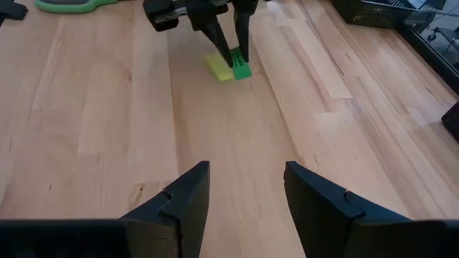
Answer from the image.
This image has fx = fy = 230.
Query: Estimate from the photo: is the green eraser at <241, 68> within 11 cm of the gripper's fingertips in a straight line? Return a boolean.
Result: False
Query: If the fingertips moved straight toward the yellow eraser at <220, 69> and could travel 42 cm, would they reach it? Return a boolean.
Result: True
